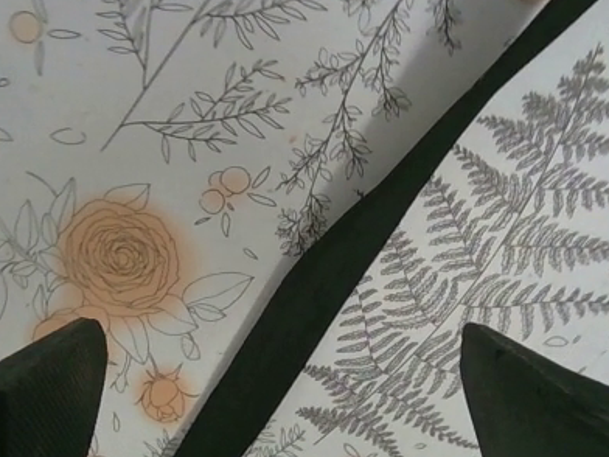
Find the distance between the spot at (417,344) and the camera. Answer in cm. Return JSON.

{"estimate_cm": 21.8}

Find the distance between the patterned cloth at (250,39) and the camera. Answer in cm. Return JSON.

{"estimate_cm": 18.4}

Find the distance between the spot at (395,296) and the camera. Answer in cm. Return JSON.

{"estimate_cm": 21.2}

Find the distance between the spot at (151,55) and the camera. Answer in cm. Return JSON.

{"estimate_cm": 18.4}

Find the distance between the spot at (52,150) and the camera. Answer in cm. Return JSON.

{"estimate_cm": 19.2}

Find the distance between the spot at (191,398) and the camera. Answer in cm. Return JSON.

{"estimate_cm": 22.3}

